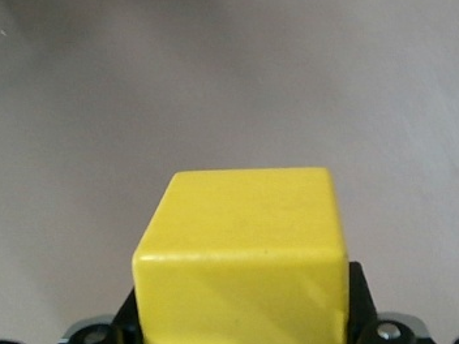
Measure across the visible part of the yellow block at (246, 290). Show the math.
Real size ≈ 5.0 cm
Opposite edges: (136, 290), (347, 290)
Apparent size = 347 - 136 = 211 px
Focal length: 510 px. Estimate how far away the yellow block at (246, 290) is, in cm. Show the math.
Depth = focal length × real size / apparent size = 510 × 5.0 / 211 = 12.1 cm
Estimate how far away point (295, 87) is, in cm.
43.0
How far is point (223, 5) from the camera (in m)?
0.427
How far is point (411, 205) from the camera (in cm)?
43.2
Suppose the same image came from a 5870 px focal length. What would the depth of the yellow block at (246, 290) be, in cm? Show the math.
Depth = focal length × real size / apparent size = 5870 × 5.0 / 211 = 139.1 cm
